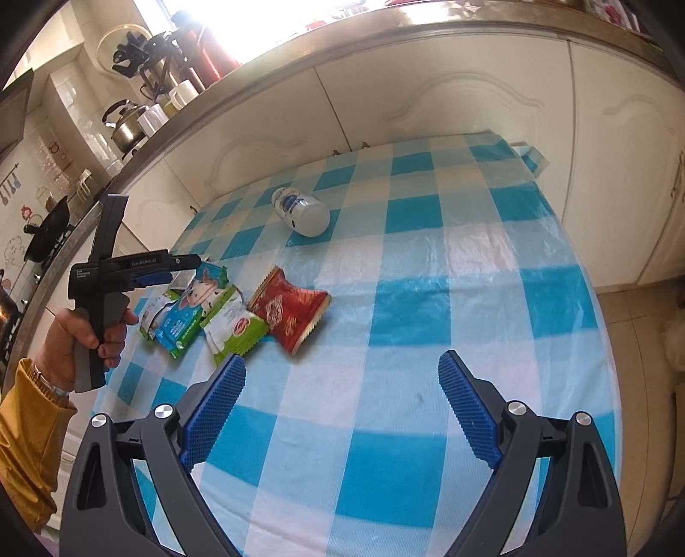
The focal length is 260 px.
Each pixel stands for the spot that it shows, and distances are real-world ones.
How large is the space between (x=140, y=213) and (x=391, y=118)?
0.760m

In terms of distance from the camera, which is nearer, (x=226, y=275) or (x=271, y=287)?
(x=271, y=287)

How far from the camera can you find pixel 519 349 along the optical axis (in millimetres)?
133

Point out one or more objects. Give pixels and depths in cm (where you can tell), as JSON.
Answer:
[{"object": "green packet", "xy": [235, 330], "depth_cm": 20.4}, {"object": "blue bag", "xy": [188, 308], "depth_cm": 26.3}, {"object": "tiled floor", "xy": [642, 343]}, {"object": "bottle", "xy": [301, 211], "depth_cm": 25.0}, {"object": "red wrapper", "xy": [291, 315], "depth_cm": 19.6}]

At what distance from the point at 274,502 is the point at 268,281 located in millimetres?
183

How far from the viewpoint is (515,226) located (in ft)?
0.625

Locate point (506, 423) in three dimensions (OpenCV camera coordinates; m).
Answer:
(0.050, 0.043, 0.062)

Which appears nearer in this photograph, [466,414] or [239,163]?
[466,414]

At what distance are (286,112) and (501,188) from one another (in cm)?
34.5

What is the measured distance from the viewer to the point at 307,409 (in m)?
0.160

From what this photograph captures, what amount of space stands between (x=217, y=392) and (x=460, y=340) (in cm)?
13.9

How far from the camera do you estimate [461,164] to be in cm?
27.7

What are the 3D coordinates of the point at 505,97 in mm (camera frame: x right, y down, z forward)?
(240, -278, 263)

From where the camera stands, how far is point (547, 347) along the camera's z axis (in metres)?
0.124

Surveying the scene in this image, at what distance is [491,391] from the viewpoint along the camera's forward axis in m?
0.077

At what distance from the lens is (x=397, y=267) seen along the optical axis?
0.211 m

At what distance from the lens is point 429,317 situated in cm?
17.2

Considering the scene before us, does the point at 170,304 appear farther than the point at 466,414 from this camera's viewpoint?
Yes
